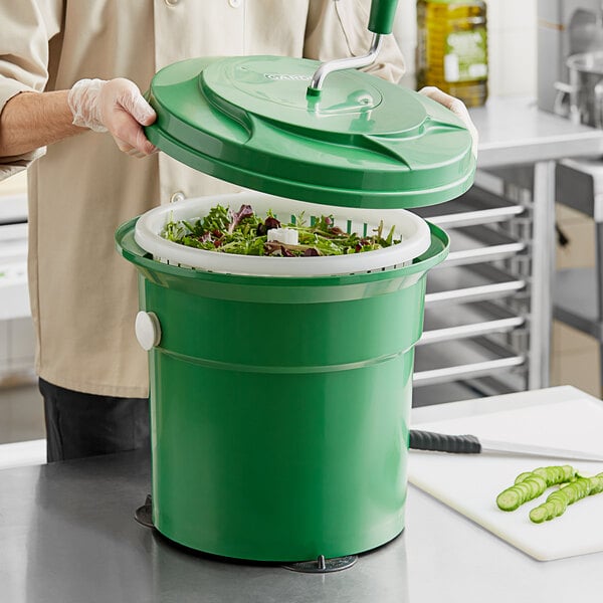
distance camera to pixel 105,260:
115 inches.
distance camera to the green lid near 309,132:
84 inches.
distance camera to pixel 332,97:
89 inches.
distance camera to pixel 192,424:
89 inches.
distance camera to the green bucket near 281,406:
87 inches.
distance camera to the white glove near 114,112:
91 inches.
